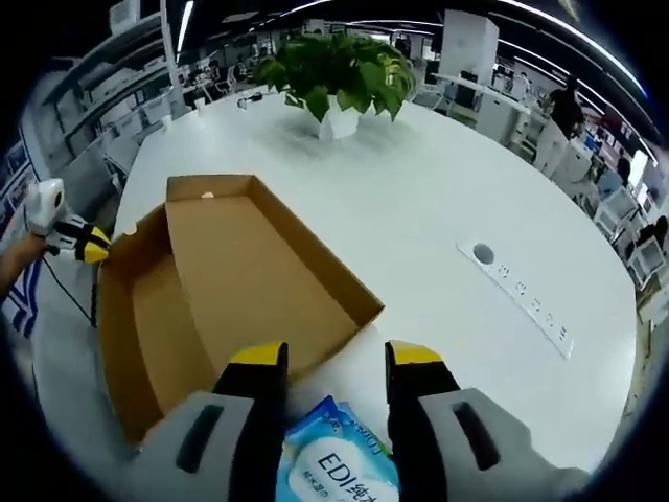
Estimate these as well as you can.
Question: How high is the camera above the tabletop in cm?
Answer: The camera is at 24.4 cm.

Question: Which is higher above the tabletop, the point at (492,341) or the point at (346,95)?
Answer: The point at (346,95) is higher.

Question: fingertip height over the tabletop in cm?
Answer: I'd estimate 10.9 cm.

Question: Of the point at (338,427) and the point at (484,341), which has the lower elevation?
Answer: The point at (484,341) is lower.

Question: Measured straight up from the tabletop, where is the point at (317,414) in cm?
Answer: Its height is 3.9 cm.

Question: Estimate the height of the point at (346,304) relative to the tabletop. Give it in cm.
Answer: It's 1.6 cm up.

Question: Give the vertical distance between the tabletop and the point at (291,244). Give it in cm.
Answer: Its height is 1.7 cm.

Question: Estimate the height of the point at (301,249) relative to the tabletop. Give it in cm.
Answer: Its height is 2.3 cm.

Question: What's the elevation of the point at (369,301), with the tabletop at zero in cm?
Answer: Its height is 3.8 cm.

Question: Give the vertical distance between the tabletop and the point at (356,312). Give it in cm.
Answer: It's 1.9 cm up.

